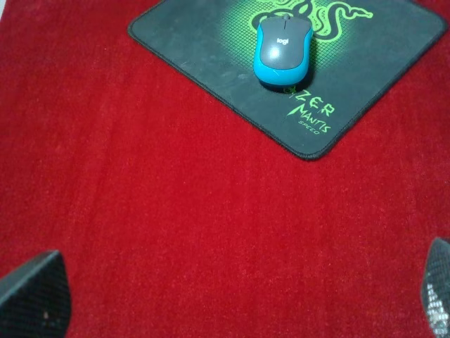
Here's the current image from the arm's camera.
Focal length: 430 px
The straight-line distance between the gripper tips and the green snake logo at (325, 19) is 426 millimeters.
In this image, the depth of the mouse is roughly 423 millimeters.
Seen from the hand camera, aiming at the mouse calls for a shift up.
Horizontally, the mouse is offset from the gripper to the right.
